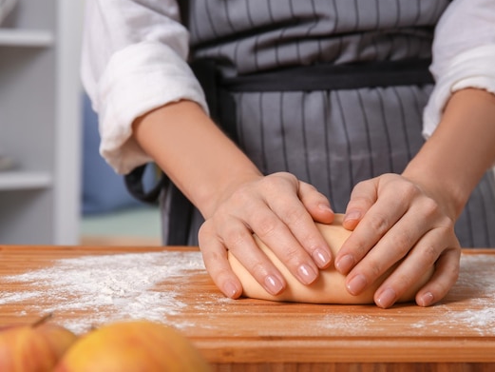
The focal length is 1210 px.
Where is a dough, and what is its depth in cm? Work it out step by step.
Pixel: (325, 280)
Edge pixels: (236, 274), (428, 280)
Apparent size = √((428 − 236)² + (280 − 274)²) = 192 px
Physical size ≈ 14.6 cm
Distance from the camera = focal length × physical size / apparent size = 1210 × 14.6 / 192 = 92.0 cm
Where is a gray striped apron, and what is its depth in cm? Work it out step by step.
Pixel: (333, 139)
Edge pixels: (216, 119), (492, 173)
Apparent size = √((492 − 216)² + (173 − 119)²) = 281 px
Physical size ≈ 28.8 cm
Distance from the camera = focal length × physical size / apparent size = 1210 × 28.8 / 281 = 124.0 cm
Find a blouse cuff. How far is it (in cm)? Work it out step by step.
Pixel: (139, 97)
Edge pixels: (104, 157), (168, 47)
Apparent size = √((168 − 104)² + (157 − 47)²) = 127 px
Physical size ≈ 11.9 cm
Distance from the camera = focal length × physical size / apparent size = 1210 × 11.9 / 127 = 113.4 cm
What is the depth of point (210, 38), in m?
1.263
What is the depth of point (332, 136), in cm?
123.1
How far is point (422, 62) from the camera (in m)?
1.278
